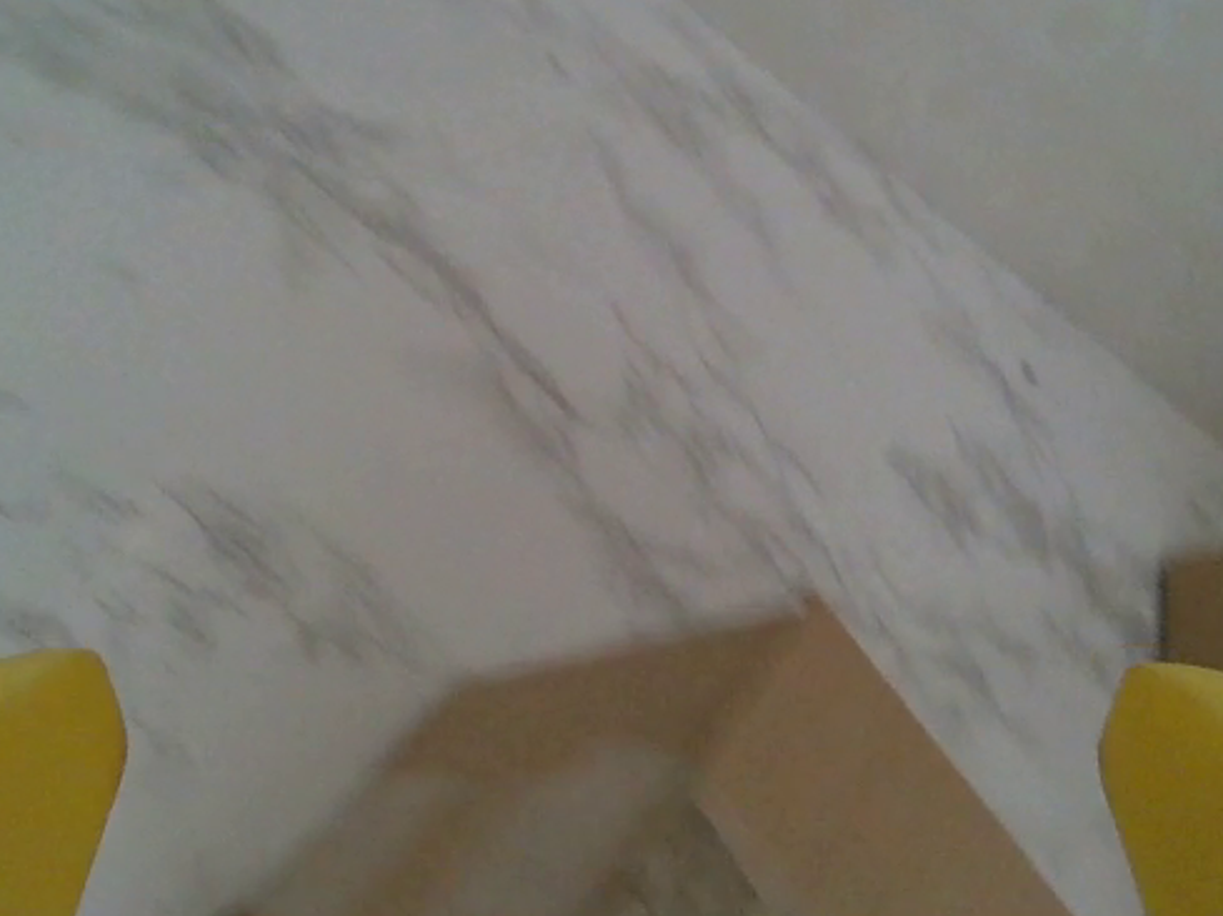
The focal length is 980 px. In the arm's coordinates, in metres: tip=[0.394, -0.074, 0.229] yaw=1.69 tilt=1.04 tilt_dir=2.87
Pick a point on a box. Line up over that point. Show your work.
Box: at (719, 819)
Going straight down, the gripper lands at: (179, 777)
Error right in the image ≈ 0.052 m
Error up in the image ≈ -0.009 m
Image right, in the arm's axes = (cos(yaw), sin(yaw)) = (cos(1.69), sin(1.69)) = (-0.119, 0.993)
Image up, in the arm's axes = (-sin(yaw), cos(yaw)) = (-0.993, -0.119)
Move = error right × image right + error up × image up = 0.052 × (-0.119, 0.993) + (-0.009) × (-0.993, -0.119) = (0.003, 0.053) m
New position = tip + move = (0.394, -0.074) + (0.003, 0.053) = (0.397, -0.021) m
Distance to move = √(0.003² + 0.053²) = 0.053 m
Lined up already (within 0.02 m)? 0.053 ≥ 0.02, so no
